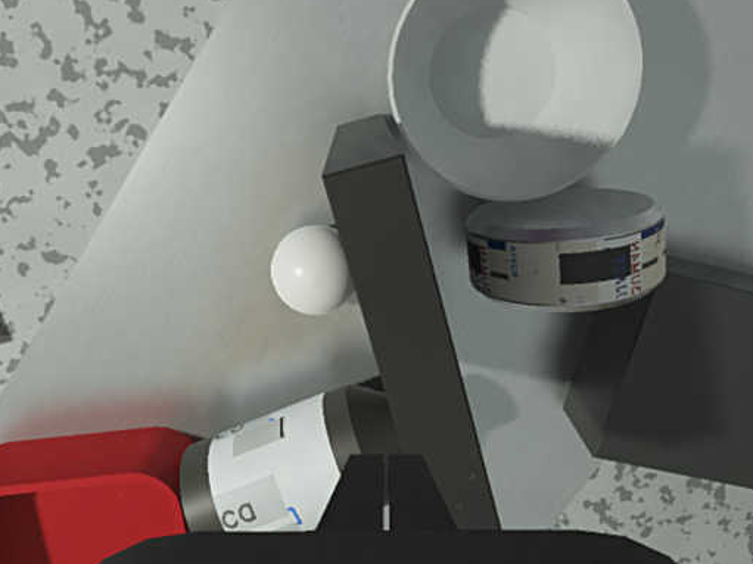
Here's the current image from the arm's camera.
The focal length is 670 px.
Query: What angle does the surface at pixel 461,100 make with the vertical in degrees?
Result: 90
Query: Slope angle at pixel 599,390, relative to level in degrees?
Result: 90
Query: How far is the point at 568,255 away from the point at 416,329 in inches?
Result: 4.1
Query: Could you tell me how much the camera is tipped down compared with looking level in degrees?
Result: 72
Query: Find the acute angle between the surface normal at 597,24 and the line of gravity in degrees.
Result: 67
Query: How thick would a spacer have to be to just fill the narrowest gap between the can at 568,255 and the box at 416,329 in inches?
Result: 0.8
